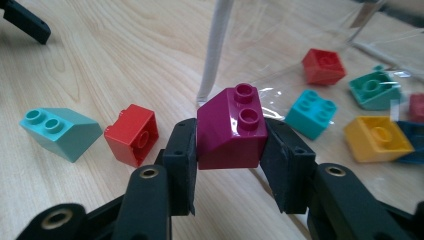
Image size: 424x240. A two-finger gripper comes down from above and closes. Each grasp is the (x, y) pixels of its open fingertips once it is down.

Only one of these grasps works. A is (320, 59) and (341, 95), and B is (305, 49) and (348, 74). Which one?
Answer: A

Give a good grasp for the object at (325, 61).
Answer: [[297, 61], [341, 91]]

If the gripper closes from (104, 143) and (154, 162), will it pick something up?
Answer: Yes

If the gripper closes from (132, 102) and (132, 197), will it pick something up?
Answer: Yes

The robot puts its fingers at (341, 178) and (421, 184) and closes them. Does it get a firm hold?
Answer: No

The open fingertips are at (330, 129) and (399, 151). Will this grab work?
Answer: Yes

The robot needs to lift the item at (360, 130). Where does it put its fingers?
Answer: [[350, 118], [385, 184]]

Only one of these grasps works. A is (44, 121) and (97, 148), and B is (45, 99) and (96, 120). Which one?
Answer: A

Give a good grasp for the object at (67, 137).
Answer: [[21, 166], [108, 108]]

